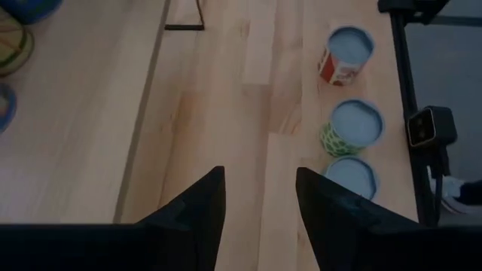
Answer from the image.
I need to center on the green-dotted can seen at (352, 132). Shift left or right? Reply in plain English.
Answer:
right
Is the small grey-topped metal can seen at (349, 172) leftwards compared to the claw?
Answer:
no
how far forward along the tool axis is the green-dotted can seen at (352, 132) relative to the finger tips
Round it. Reply in plain English.
Answer:
18 cm more.
